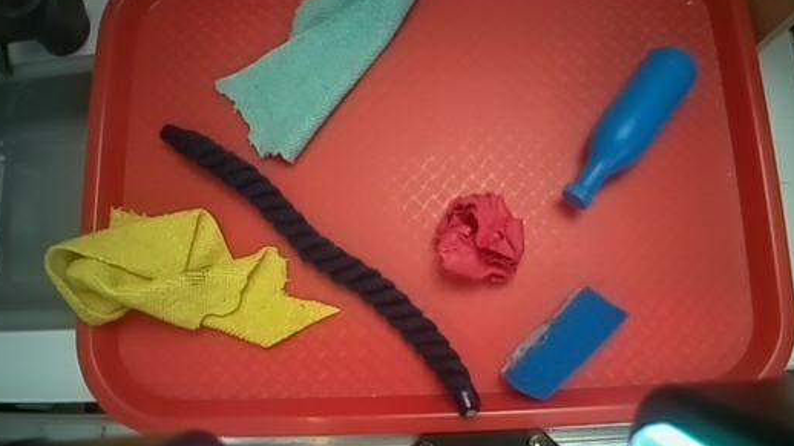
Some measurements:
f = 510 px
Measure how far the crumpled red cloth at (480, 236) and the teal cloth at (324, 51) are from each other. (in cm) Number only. 14.9
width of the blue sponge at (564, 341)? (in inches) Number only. 1.1
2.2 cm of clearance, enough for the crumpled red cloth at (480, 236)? no
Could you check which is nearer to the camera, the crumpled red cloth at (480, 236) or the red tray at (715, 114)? crumpled red cloth
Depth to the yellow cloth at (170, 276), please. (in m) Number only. 0.263
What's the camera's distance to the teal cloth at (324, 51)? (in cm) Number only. 29.7
